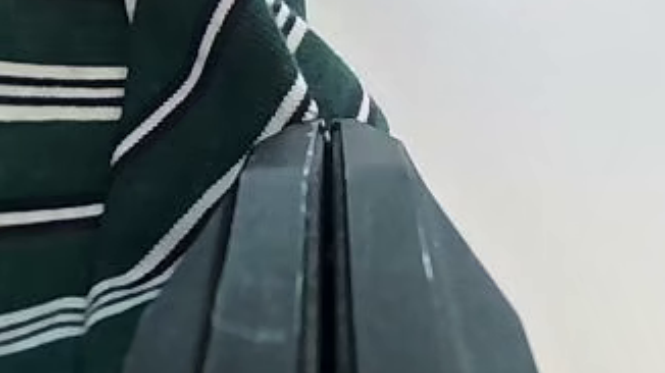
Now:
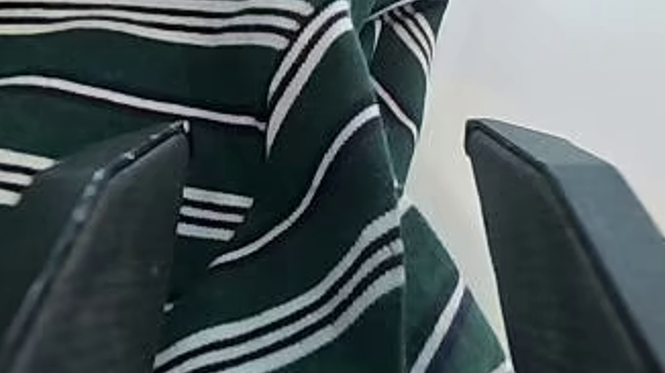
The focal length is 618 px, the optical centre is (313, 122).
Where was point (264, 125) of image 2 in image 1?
moved
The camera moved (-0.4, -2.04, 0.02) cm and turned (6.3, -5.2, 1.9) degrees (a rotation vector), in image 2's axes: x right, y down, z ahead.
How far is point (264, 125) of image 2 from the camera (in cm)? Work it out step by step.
In image 1: it moved, so can't triangulate
Depth by eye ≈ 11.7 cm
